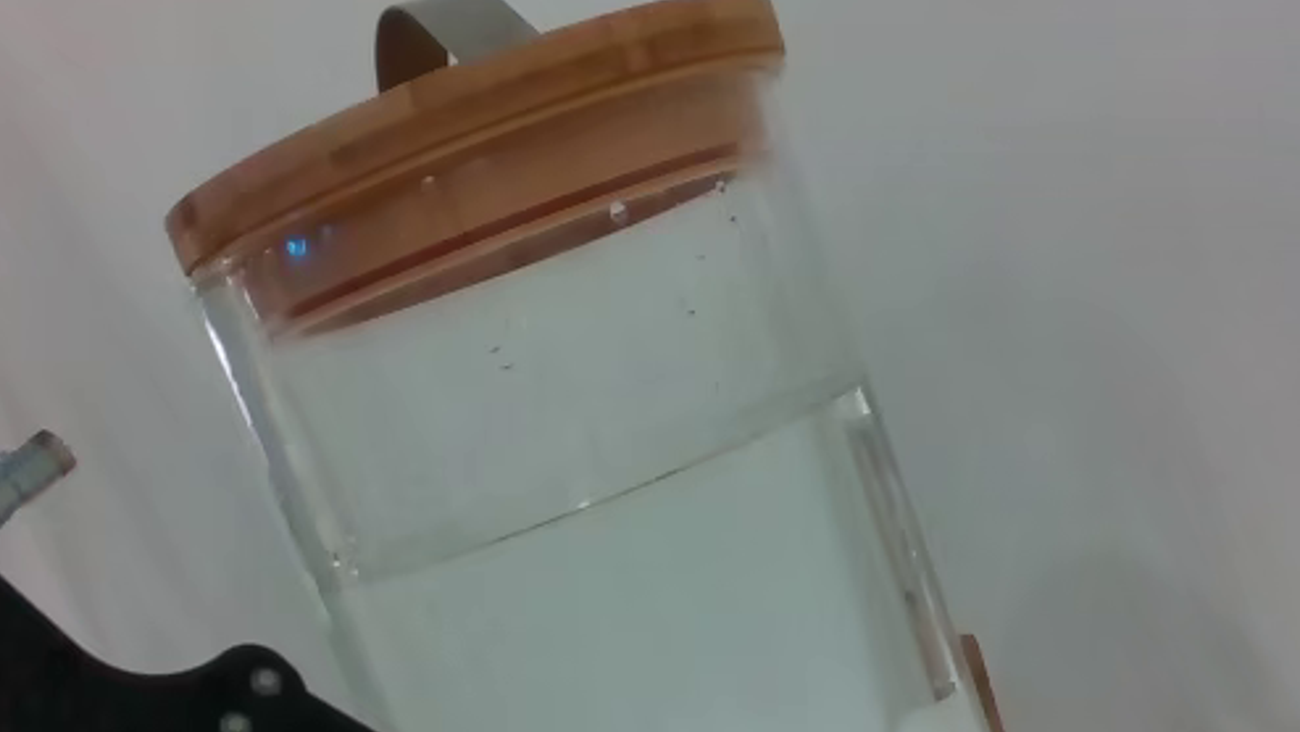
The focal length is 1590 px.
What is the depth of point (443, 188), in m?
0.343
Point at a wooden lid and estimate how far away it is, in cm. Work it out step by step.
Location: (419, 125)
Endpoints: (165, 224), (773, 8)
Size in the image = √((773 − 165)² + (224 − 8)²) = 645 px
Real size ≈ 14.9 cm
Distance = focal length × real size / size in the image = 1590 × 14.9 / 645 = 36.7 cm
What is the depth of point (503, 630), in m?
0.370
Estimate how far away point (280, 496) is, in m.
0.393
